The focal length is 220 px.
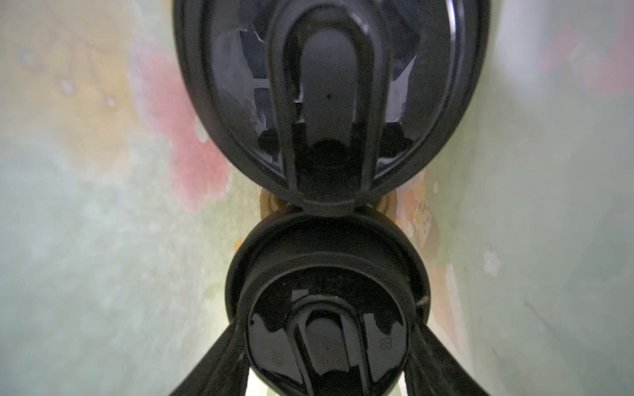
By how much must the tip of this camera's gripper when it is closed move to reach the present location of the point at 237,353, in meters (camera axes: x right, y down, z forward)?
(-0.027, -0.003, -0.024)

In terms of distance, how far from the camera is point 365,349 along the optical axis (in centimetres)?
8.3

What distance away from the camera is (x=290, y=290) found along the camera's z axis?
7.6cm

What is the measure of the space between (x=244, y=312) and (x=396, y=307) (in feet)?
0.17

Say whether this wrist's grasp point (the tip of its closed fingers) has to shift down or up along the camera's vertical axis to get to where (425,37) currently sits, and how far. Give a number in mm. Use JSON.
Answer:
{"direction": "up", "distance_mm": 91}

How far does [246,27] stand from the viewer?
0.198 feet

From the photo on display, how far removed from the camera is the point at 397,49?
0.06 m

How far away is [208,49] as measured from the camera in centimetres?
6.3

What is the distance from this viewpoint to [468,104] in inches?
2.79

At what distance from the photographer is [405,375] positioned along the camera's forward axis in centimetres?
9.7

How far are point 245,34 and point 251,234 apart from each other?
2.47 inches

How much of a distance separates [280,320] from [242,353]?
0.050 feet

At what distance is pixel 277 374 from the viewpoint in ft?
0.28

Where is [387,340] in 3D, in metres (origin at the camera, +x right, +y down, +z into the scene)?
(0.022, 0.050, 0.082)

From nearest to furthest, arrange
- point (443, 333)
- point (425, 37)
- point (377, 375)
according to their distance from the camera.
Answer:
point (425, 37) < point (377, 375) < point (443, 333)

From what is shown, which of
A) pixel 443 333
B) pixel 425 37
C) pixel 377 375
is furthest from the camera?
pixel 443 333

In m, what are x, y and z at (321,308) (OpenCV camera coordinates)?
(-0.002, 0.036, 0.075)

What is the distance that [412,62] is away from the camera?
0.212 ft

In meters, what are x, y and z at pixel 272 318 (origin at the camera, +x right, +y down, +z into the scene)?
(-0.019, 0.041, 0.079)

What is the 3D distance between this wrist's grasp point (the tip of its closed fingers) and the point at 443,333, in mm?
270

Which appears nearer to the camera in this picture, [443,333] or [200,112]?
[200,112]

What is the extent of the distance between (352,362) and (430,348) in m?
0.03

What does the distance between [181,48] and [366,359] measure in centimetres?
11.3

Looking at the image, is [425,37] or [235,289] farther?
[235,289]

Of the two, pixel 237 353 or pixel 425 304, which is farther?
pixel 425 304

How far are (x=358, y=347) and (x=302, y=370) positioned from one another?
0.02m

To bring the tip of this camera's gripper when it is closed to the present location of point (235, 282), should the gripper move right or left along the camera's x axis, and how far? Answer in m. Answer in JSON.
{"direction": "left", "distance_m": 0.037}
